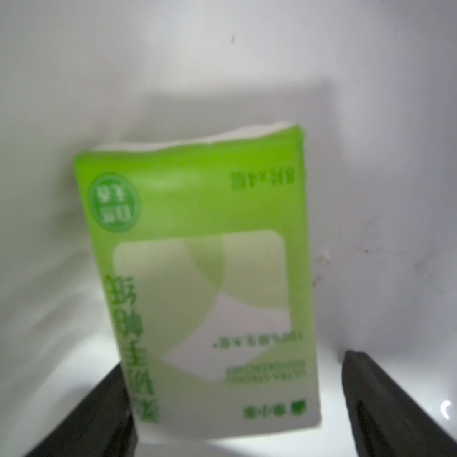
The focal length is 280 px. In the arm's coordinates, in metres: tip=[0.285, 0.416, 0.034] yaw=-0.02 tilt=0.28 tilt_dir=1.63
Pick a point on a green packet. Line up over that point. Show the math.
Green packet: at (197, 211)
Where the gripper would land: (246, 372)
Gap right in the picture ~ -0.013 m
Gap up in the picture ~ 0.056 m
Picture right, in the arm's axes = (cos(yaw), sin(yaw)) = (cos(-0.02), sin(-0.02)) = (1.000, -0.020)
Picture up, in the arm's axes = (-sin(yaw), cos(yaw)) = (0.020, 1.000)
Move = gap right * picture right + gap up * picture up = -0.013 * (1.000, -0.020) + 0.056 * (0.020, 1.000) = (-0.012, 0.056) m
Target = tip + move = (0.285, 0.416) + (-0.012, 0.056) = (0.273, 0.472) m
Distance to move = sqrt((-0.012)**2 + 0.056**2) = 0.057 m
Lined up to begin with (within 0.02 m)? 0.057 >= 0.02, so no
